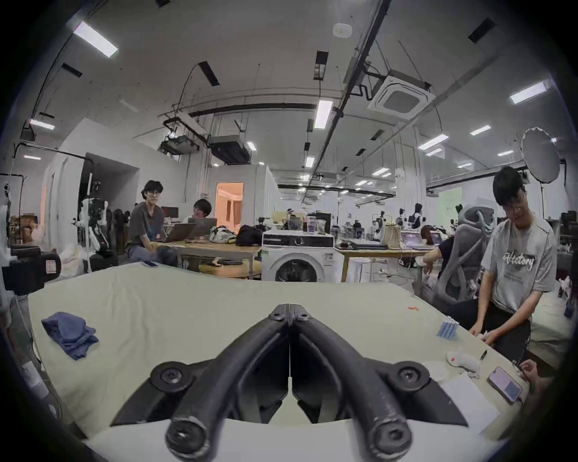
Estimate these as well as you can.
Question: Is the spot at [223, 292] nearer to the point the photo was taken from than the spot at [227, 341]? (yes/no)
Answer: no

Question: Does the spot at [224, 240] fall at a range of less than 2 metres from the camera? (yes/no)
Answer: yes

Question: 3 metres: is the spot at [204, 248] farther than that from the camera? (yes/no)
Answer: no

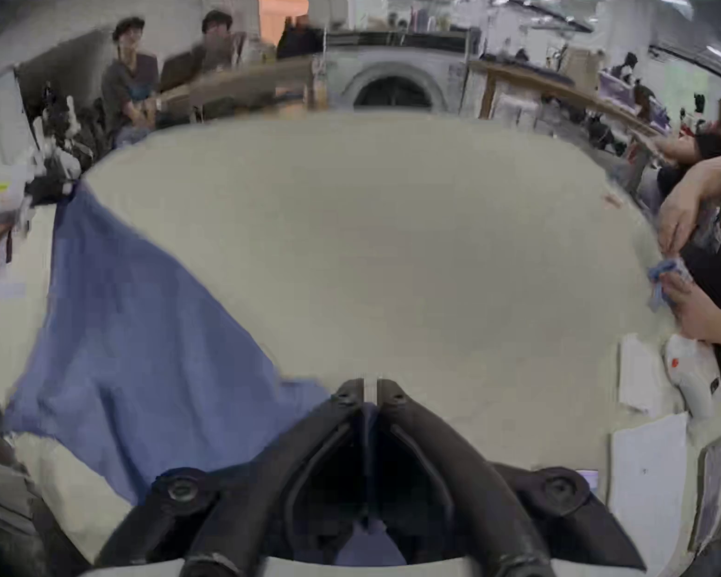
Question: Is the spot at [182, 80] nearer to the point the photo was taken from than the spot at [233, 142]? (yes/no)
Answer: no

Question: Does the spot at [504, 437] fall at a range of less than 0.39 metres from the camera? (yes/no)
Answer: yes

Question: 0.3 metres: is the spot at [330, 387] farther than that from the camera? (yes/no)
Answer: no

